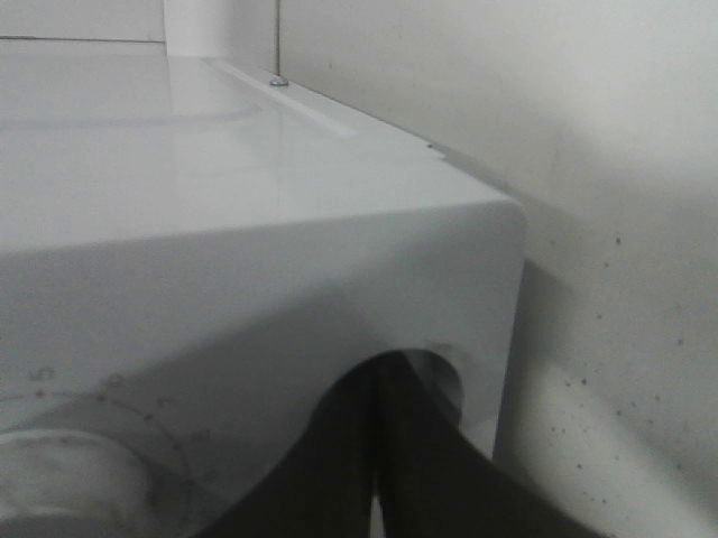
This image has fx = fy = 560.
[INFO] depth reading for the panel at (226, 291): 9 cm
[INFO] the dial at (67, 483) z distance from camera: 8 cm
[INFO] farther of point (488, 54) and the microwave at (438, 263): Point (488, 54)
[INFO] camera-to-point (324, 335) distance: 10 cm
[INFO] 3D dist the dial at (67, 483) to the panel at (226, 291): 3 cm
